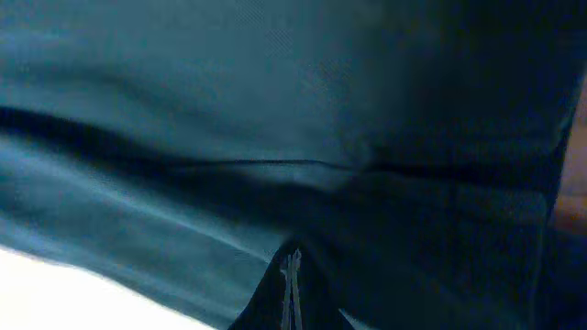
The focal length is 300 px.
So how far away from us is the garment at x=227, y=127 in this picture? (in centimetres) Number only.
11.5
Which way should I jog the tool to line it up with the garment, left or right?
left
Up-down offset from the TCP line to the garment, per the wrist camera? (in centimetres)
3.6 up
